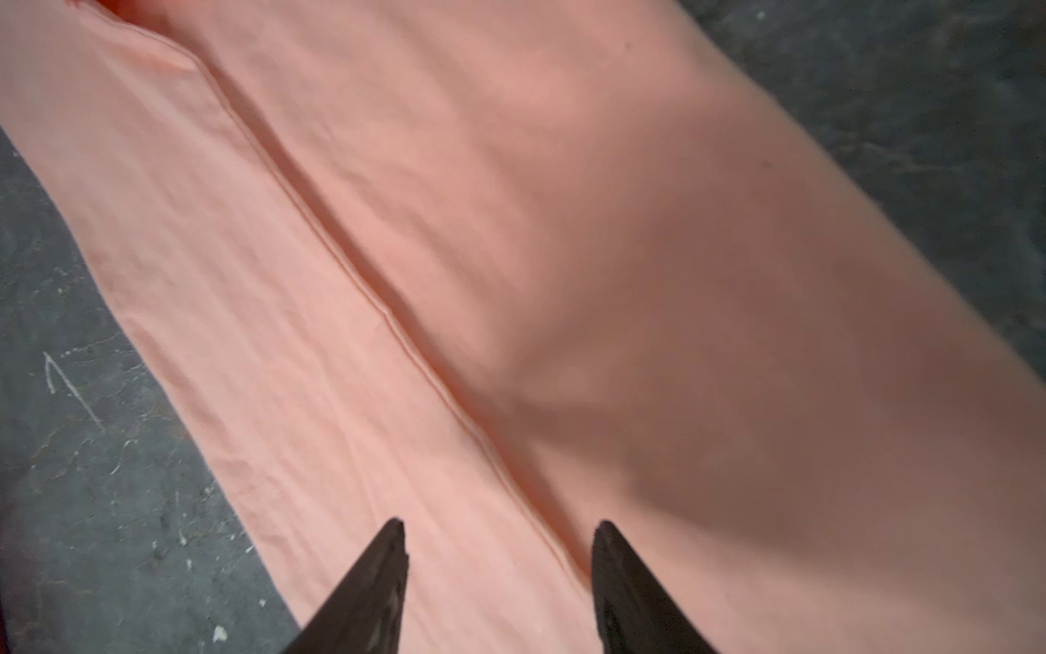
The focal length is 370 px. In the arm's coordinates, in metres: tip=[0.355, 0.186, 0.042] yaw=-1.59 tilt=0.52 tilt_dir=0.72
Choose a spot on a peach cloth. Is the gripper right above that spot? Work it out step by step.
Peach cloth: at (503, 287)
Going straight down, the gripper lands at: (529, 482)
Offset right in the picture ≈ -0.008 m
Offset up in the picture ≈ 0.060 m
Picture right, in the arm's axes = (cos(yaw), sin(yaw)) = (cos(-1.59), sin(-1.59)) = (-0.019, -1.000)
Picture up, in the arm's axes = (-sin(yaw), cos(yaw)) = (1.000, -0.019)
Move = offset right * picture right + offset up * picture up = -0.008 * (-0.019, -1.000) + 0.060 * (1.000, -0.019) = (0.060, 0.007) m
Goal = tip + move = (0.355, 0.186) + (0.060, 0.007) = (0.415, 0.193) m
Length of the move = sqrt(0.060^2 + 0.007^2) = 0.060 m
Lined up (within 0.02 m)? 0.060 >= 0.02, so no
